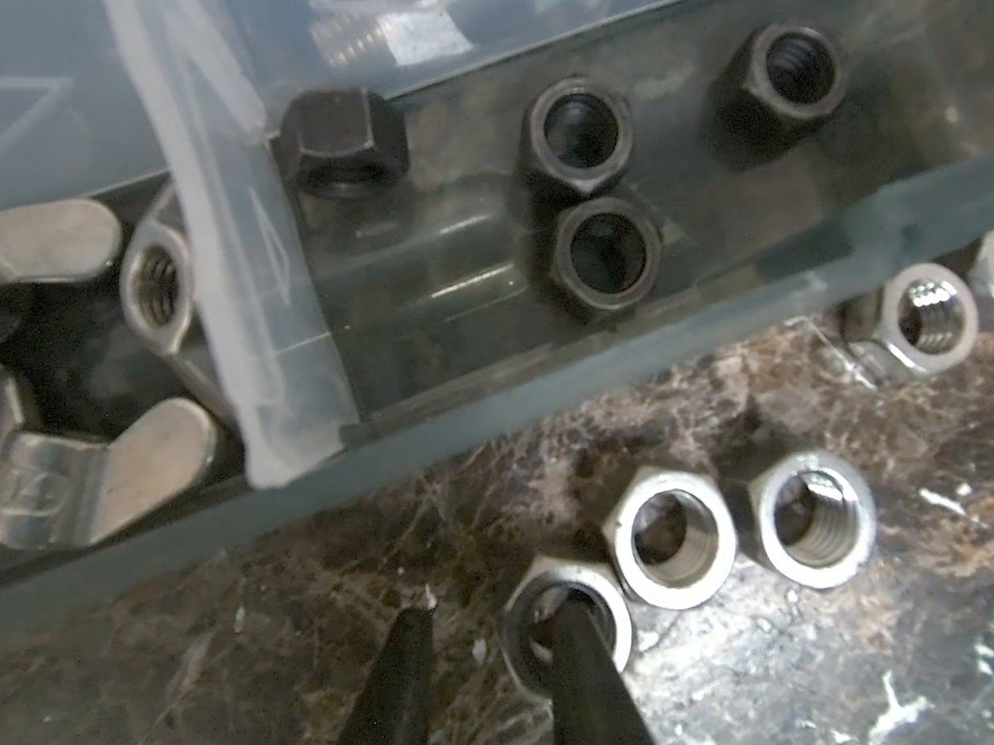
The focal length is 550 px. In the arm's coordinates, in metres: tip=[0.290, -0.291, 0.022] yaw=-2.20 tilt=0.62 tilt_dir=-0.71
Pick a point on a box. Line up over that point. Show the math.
Box: at (123, 561)
Spot straight below the gripper: (482, 616)
Error right in the picture ≈ -0.042 m
Error up in the picture ≈ 0.022 m
Picture right, in the arm's axes = (cos(yaw), sin(yaw)) = (cos(-2.20), sin(-2.20)) = (-0.589, -0.808)
Picture up, in the arm's axes = (-sin(yaw), cos(yaw)) = (0.808, -0.589)
Move = error right × picture right + error up × picture up = -0.042 × (-0.589, -0.808) + 0.022 × (0.808, -0.589) = (0.043, 0.021) m
Goal = tip + move = (0.290, -0.291) + (0.043, 0.021) = (0.333, -0.270) m
Distance to move = √(0.043² + 0.021²) = 0.048 m
Lined up to begin with (within 0.02 m)? 0.048 ≥ 0.02, so no
